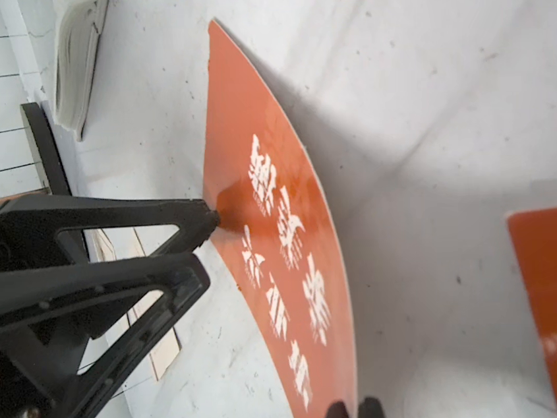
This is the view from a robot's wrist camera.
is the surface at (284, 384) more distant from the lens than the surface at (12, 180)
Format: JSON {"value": false}
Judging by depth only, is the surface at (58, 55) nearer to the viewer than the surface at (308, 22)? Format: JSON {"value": false}
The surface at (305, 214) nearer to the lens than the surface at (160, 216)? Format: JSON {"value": true}
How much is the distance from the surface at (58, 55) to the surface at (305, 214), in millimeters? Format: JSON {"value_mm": 232}
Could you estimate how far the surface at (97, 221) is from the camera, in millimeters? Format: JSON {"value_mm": 203}
